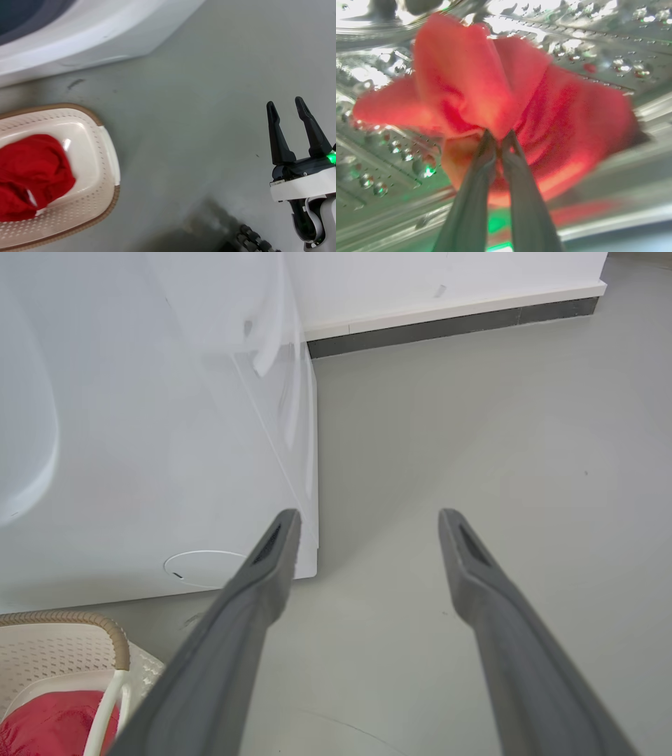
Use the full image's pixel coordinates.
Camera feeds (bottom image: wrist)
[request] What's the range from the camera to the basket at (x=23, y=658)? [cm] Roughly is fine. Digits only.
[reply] 44
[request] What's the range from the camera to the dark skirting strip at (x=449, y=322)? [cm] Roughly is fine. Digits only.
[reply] 79
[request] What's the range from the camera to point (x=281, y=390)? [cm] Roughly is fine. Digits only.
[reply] 42
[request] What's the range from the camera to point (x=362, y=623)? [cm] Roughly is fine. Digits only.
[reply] 46
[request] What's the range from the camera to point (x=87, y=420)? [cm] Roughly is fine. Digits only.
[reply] 24
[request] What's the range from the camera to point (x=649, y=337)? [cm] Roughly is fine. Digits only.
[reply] 68
